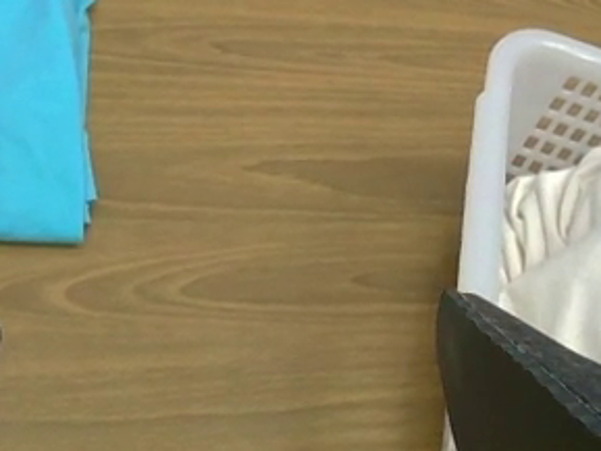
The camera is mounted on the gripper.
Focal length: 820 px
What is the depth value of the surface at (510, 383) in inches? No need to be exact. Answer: around 4 inches
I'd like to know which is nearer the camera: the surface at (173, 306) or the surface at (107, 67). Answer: the surface at (173, 306)
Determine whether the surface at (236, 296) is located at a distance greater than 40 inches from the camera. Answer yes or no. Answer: no
